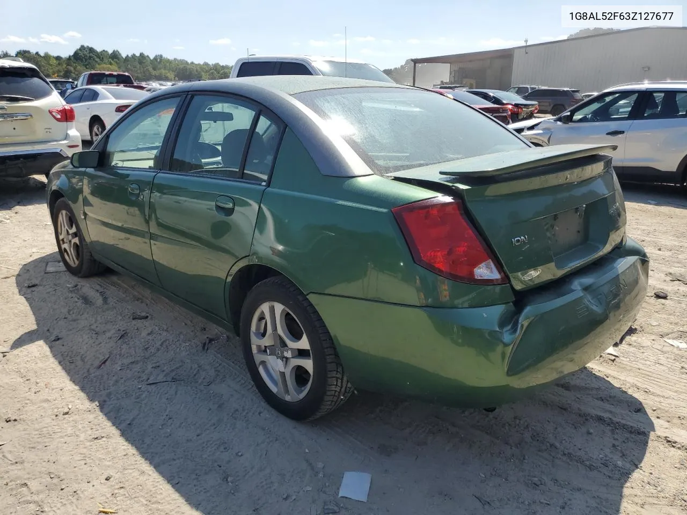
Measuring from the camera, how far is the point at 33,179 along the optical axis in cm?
982

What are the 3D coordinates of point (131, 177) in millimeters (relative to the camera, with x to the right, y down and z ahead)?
(-1430, -537, 3658)

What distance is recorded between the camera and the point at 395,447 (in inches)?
104

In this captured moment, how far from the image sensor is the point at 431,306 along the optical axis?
210 cm

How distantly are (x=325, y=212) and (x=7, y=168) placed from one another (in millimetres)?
6985

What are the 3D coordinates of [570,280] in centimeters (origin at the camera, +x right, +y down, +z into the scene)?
(100, 10, 240)

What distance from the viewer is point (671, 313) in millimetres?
3957

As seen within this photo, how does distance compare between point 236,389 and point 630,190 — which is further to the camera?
point 630,190

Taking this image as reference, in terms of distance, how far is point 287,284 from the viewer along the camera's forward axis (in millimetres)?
2586

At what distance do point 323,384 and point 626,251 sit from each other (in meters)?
1.72

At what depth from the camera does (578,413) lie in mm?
2822

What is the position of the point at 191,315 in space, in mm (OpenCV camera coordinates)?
(-1150, 436, 4102)

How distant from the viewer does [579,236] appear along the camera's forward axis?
101 inches

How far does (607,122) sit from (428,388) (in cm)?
780

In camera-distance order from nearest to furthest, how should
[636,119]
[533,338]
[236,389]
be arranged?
1. [533,338]
2. [236,389]
3. [636,119]

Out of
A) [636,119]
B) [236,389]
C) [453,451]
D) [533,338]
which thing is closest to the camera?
[533,338]

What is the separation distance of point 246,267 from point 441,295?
114 cm

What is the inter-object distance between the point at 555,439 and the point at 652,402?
69 cm

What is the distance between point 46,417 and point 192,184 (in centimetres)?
148

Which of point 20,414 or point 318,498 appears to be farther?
point 20,414

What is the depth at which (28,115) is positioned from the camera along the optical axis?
772 centimetres

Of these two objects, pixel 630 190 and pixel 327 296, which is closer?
pixel 327 296

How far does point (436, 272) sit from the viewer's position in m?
2.09
